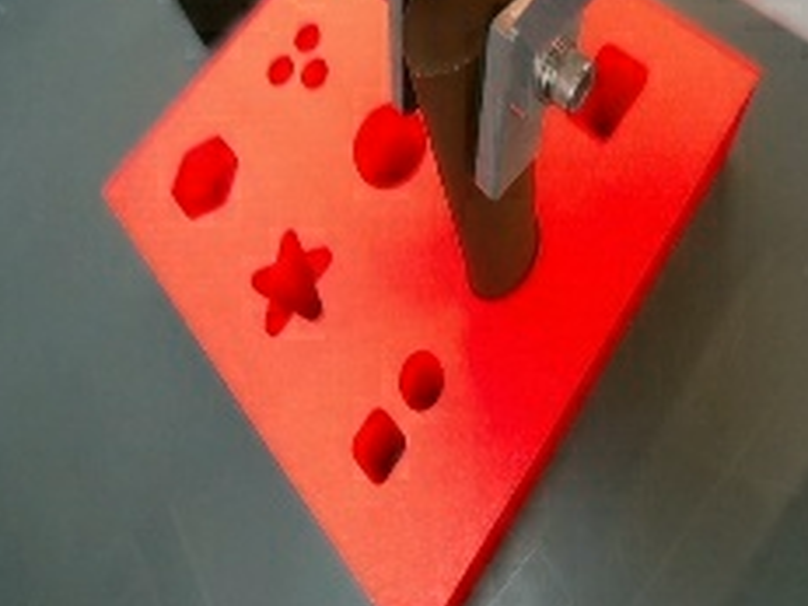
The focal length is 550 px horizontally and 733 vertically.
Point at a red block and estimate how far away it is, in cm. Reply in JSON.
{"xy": [410, 411], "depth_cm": 21.5}
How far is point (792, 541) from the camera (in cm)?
21.9
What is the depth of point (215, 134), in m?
0.28
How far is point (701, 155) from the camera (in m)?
0.23
